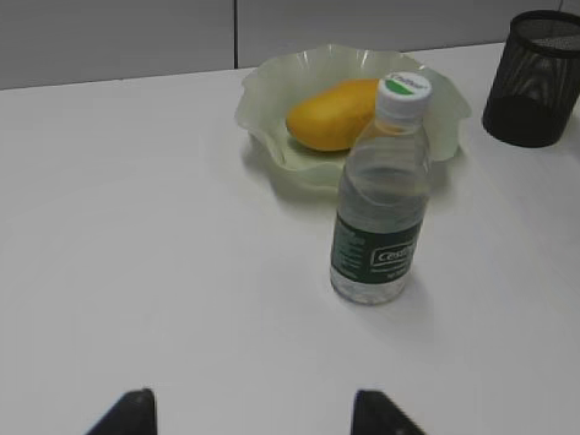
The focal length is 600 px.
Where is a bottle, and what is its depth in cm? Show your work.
Pixel: (383, 186)
Opposite edges: (340, 183), (427, 193)
Size in pixels = sqrt((427 - 340)**2 + (193 - 183)**2) = 88 px
True size ~ 5.4 cm
Depth = focal length * true size / size in pixels = 600 * 5.4 / 88 = 36.8 cm
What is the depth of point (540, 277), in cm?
46.3
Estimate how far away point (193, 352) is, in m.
0.420
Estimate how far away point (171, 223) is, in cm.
51.5
